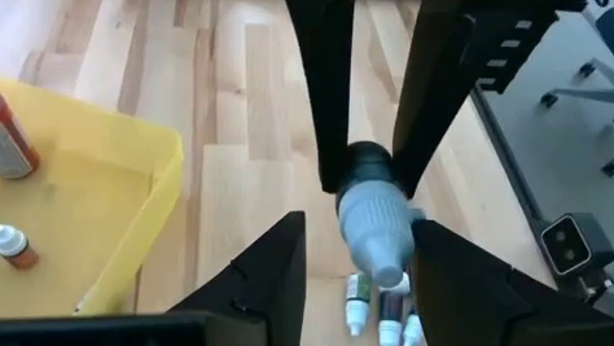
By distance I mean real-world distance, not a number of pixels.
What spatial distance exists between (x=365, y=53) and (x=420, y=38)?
43.7 centimetres

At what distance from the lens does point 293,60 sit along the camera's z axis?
50.5 cm

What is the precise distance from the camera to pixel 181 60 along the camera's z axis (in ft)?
1.578

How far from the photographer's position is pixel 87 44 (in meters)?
0.474

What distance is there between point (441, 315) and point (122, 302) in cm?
30.3

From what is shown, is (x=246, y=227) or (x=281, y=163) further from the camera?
(x=281, y=163)

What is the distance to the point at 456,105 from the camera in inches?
4.04

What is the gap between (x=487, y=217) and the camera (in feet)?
1.344

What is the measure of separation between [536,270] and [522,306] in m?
0.376

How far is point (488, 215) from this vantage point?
16.17 inches

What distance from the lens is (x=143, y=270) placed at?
0.341 m

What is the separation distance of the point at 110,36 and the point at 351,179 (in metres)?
0.475

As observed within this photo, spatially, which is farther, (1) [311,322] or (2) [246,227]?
(2) [246,227]

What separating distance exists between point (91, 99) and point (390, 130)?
1.031 feet

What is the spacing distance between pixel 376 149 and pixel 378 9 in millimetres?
533

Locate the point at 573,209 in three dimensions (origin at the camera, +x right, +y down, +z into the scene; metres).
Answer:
(0.988, 0.134, 1.512)

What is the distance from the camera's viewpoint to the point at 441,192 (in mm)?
420

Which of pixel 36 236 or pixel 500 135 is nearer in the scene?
pixel 36 236

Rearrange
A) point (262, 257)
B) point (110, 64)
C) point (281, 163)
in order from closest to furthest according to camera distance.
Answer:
point (262, 257)
point (281, 163)
point (110, 64)

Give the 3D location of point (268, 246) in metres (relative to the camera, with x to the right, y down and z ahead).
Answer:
(-0.007, 0.014, 0.084)

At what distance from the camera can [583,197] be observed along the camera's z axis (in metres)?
1.549

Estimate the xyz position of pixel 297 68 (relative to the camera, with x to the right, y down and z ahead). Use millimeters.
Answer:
(-11, -125, 498)

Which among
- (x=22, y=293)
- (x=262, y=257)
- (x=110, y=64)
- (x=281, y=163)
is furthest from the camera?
(x=110, y=64)
